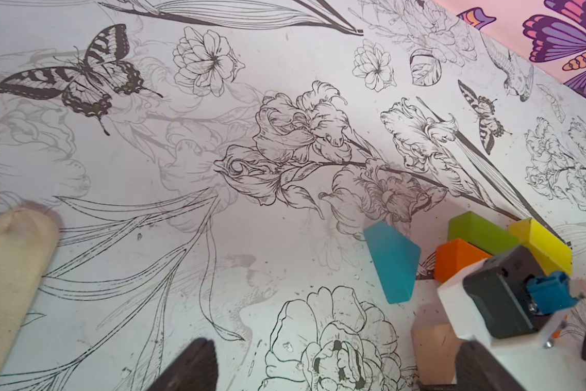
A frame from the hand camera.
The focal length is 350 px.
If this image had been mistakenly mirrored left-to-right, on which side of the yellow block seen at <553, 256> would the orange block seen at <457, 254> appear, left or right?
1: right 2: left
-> 1: right
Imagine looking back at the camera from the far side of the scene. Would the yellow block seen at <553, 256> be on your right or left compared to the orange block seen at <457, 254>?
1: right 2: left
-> 2: left
